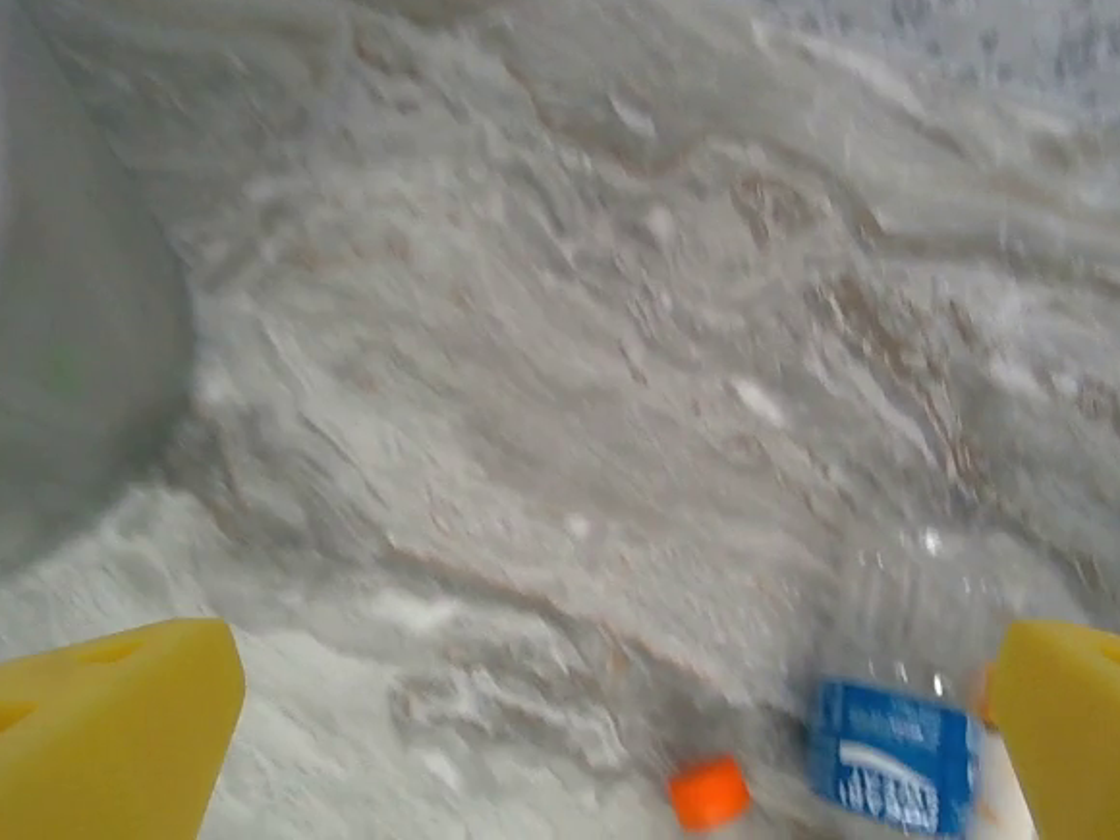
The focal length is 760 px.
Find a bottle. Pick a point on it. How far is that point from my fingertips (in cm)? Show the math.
Where the fingertips would meet: at (614, 662), depth ≈ 9.3 cm
Bottle: at (910, 636), depth ≈ 35.2 cm
Forward = object depth - fingertip depth = 35.2 - 9.3 = 25.9 cm
Right of the fingertips ≈ 14.2 cm
Down from the fingertips ≈ 8.6 cm
Total distance = sqrt(forward^2 + right^2 + down^2) = sqrt(25.9^2 + 14.2^2 + 8.6^2) = 30.8 cm
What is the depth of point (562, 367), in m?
0.379
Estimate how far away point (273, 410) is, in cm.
34.8
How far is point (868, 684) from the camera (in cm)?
30.8
